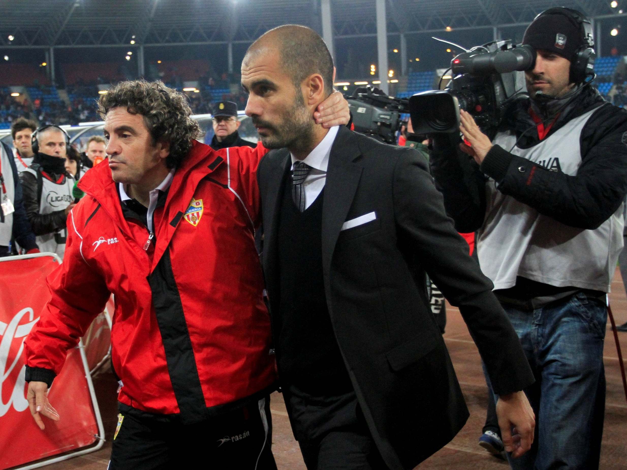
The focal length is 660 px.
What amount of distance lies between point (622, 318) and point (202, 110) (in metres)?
30.7

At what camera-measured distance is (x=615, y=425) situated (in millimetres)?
4082

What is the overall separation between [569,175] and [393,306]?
98cm

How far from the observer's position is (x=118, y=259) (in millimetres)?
2182

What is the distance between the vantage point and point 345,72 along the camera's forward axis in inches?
1473

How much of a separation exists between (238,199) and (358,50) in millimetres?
36740

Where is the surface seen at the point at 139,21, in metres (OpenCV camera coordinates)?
(-9.62, -11.82, 36.41)

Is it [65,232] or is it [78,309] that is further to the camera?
[65,232]

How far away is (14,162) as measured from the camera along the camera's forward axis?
18.4 ft

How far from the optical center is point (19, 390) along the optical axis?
3947mm

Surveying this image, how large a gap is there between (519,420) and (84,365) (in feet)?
10.6

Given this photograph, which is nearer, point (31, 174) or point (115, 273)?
point (115, 273)

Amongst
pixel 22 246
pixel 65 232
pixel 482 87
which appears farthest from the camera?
pixel 65 232

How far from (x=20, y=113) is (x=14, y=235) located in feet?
98.6

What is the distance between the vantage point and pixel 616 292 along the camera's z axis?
8680 mm

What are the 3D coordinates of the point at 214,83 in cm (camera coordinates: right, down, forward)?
(-576, -883, 3828)

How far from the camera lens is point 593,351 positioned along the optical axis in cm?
236

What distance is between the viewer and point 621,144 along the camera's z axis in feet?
7.67

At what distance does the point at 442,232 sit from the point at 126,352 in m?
1.13

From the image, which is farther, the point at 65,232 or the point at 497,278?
the point at 65,232

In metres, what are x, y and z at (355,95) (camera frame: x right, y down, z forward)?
(0.21, -0.70, 3.31)

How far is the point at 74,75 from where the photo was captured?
124ft

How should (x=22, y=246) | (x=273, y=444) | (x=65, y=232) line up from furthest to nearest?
(x=65, y=232) > (x=22, y=246) > (x=273, y=444)
